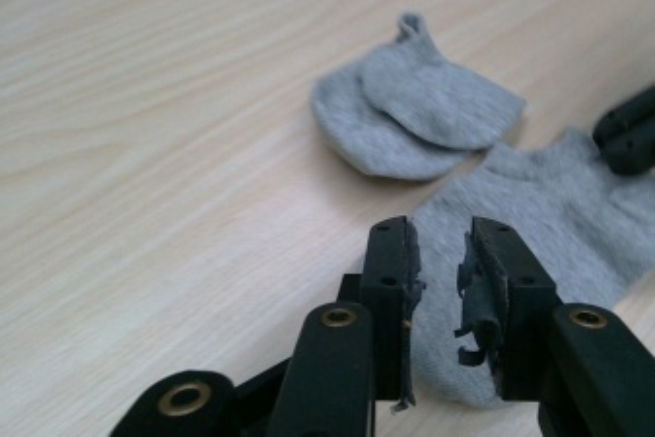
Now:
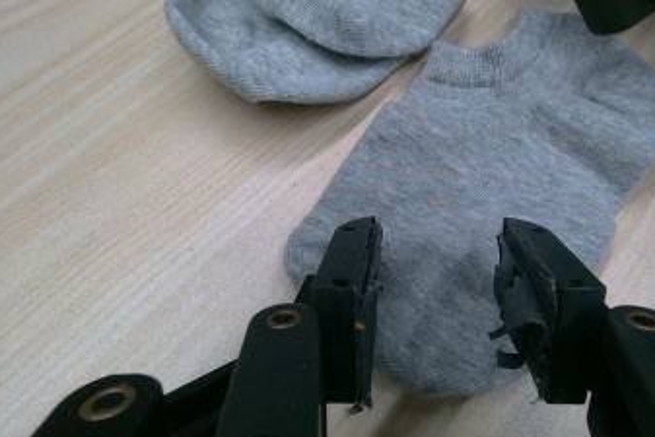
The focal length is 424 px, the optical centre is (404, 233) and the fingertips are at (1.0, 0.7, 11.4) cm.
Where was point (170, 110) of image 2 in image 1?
[296, 170]
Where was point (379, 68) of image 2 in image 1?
[458, 157]
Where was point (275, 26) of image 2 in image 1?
[379, 115]
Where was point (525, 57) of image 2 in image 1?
[565, 164]
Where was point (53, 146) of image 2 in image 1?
[209, 190]
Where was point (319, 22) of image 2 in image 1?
[417, 118]
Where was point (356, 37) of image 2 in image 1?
[445, 133]
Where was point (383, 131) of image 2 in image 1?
[447, 197]
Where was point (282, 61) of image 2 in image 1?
[384, 143]
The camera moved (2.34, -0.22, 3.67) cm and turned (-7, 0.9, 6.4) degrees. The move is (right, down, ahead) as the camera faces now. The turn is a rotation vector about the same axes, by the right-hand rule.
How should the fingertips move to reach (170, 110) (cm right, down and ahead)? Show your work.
In image 1: (296, 170)
Lens distortion: small
Without the rotation = (296, 170) rotated by (7, -0.9, -6.4) degrees = (277, 129)
Disparity in x = 277 - 170 = 107 px
Pixels from centre = 277 - 404 = -127 px
Depth = (focal length · move right - pixels from centre · move ahead) / disparity = (424 · 2.34 - (-127) · 3.67) / 107 = (992.16 - (-466.09)) / 107 = 1458.25 / 107 = 13.6 cm
Right of the camera = (x - centre x) · depth / focal length = (170 - 404) · 13.6 / 424 = -7.5 cm
Down from the camera = (y - centre y) · depth / focal length = (110 - 233) · 13.6 / 424 = -3.9 cm
From the fingertips = (right, down, depth) - fingertips = (-7.5, -3.9, 13.6) - (1.0, 0.7, 11.4) = (-8.5, -4.6, 2.2) cm
Between the fingers? no
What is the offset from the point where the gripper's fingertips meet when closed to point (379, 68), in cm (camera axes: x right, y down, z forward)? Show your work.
In image 1: (458, 157)
Lens distortion: small
Without the rotation = (458, 157) rotated by (7, -0.9, -6.4) degrees = (441, 97)
Disparity in x = 441 - 379 = 62 px
Pixels from centre = 441 - 404 = 37 px
Depth = (focal length · move right - pixels from centre · move ahead) / disparity = (424 · 2.34 - 37 · 3.67) / 62 = (992.16 - 135.79) / 62 = 856.37 / 62 = 13.8 cm
Right of the camera = (x - centre x) · depth / focal length = (379 - 404) · 13.8 / 424 = -0.8 cm
Down from the camera = (y - centre y) · depth / focal length = (68 - 233) · 13.8 / 424 = -5.4 cm
From the fingertips = (right, down, depth) - fingertips = (-0.8, -5.4, 13.8) - (1.0, 0.7, 11.4) = (-1.8, -6.1, 2.4) cm
Between the fingers? no
